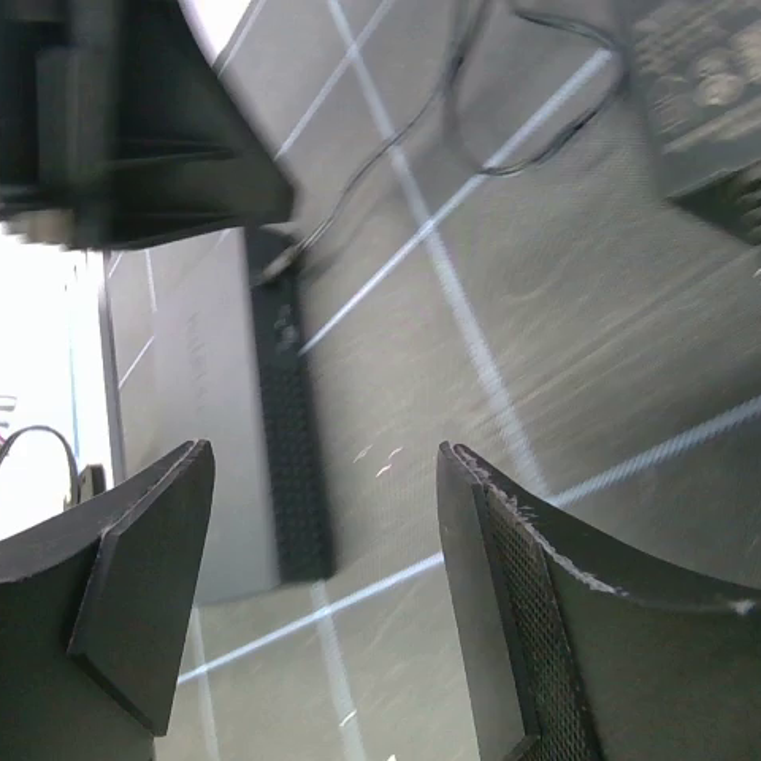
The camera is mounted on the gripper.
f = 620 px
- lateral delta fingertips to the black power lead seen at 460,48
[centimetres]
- 4.6 cm to the right
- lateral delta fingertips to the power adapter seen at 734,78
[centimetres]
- 7.1 cm to the right
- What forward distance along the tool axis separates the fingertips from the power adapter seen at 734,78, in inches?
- approximately 1.0 in
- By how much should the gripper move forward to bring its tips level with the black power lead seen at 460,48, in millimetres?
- approximately 145 mm
